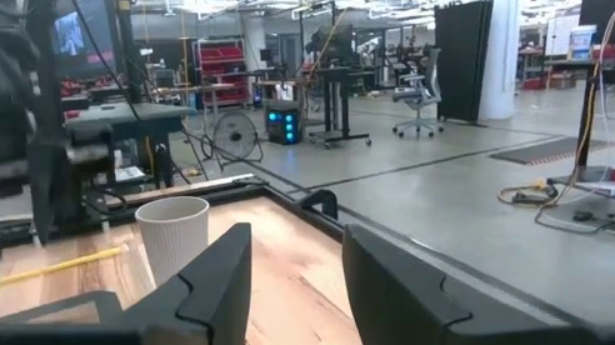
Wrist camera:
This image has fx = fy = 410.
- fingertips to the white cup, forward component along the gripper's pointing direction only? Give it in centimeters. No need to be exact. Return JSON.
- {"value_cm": 28}
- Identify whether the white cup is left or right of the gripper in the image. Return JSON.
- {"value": "left"}
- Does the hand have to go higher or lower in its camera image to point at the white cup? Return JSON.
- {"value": "down"}
